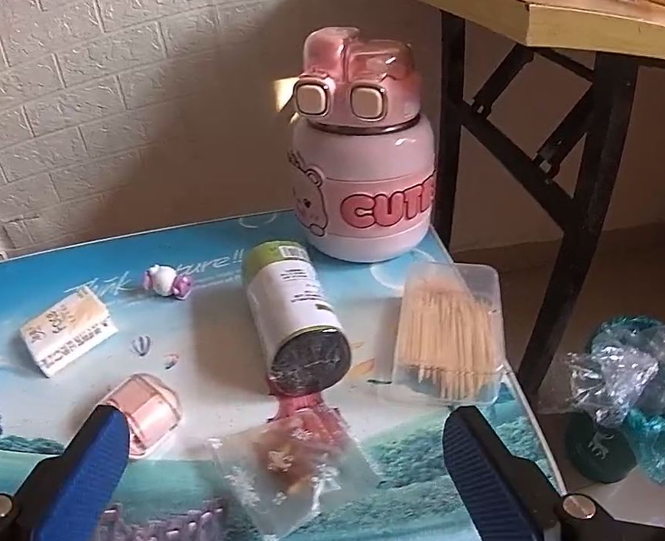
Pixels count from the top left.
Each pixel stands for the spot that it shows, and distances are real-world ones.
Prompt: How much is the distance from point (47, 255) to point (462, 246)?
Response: Point (47, 255) and point (462, 246) are 88.2 cm apart.

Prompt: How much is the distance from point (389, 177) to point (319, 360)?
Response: Point (389, 177) and point (319, 360) are 12.8 cm apart.

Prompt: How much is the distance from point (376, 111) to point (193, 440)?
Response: Point (376, 111) and point (193, 440) are 21.4 cm apart.

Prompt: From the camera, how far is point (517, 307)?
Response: Seen from the camera, point (517, 307) lies at a depth of 104.4 cm.

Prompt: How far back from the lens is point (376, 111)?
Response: Point (376, 111) has a depth from the camera of 26.5 cm.

